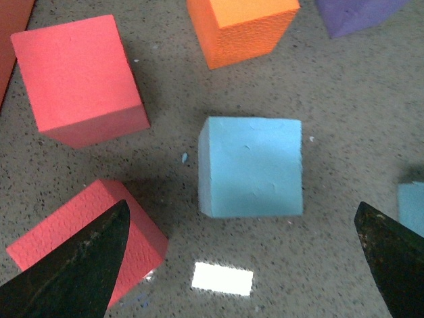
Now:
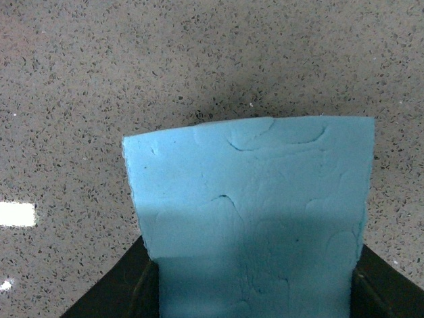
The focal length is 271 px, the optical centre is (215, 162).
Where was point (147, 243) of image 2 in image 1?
on the gripper
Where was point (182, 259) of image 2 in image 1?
moved
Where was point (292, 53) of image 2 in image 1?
out of view
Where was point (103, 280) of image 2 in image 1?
on the gripper
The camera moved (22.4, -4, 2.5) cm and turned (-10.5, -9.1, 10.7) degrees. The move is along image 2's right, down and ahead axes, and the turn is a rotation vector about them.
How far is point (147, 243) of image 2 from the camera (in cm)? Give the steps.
Match in image 1: it moves with the camera, so can't triangulate
Depth ≈ 6.9 cm
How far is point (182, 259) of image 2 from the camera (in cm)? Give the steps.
Match in image 1: it moved, so can't triangulate
Depth ≈ 6.9 cm
